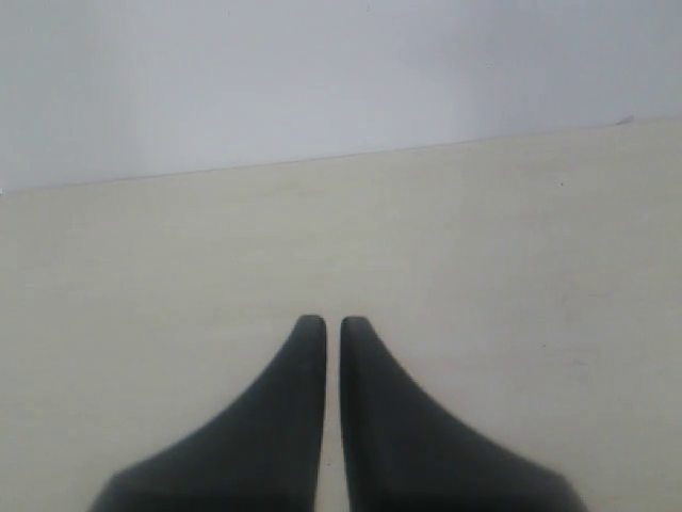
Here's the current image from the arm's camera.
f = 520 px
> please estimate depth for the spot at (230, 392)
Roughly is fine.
14 in
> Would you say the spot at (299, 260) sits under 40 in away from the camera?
yep
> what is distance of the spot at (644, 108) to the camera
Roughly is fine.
26 in
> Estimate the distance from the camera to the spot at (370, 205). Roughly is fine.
22 in
